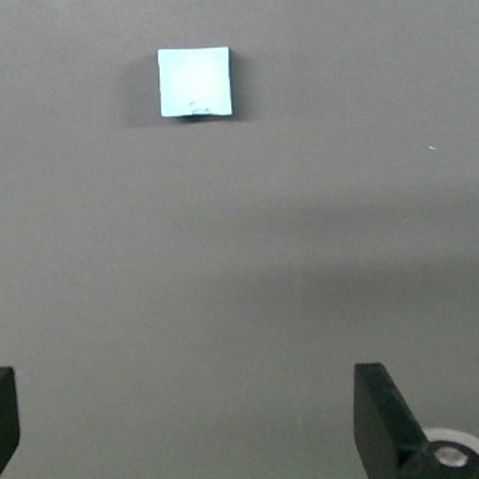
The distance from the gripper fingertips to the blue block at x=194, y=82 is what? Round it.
0.37 metres.

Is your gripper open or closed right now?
My gripper is open, with its two black fingers well apart.

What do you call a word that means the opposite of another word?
It is called an antonym.

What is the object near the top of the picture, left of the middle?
It looks like a pale blue, square block.

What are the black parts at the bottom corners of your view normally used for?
They are gripper fingers, used for grasping and holding things.

